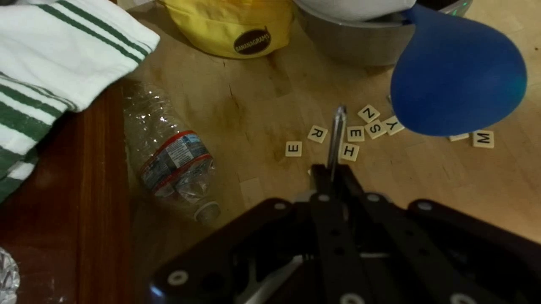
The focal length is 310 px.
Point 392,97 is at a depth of 0.22 m.
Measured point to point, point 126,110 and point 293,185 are 0.22 m apart.
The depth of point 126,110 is 0.37 m.
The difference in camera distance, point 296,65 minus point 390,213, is 0.29 m.
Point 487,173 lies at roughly 0.31 m from the camera.
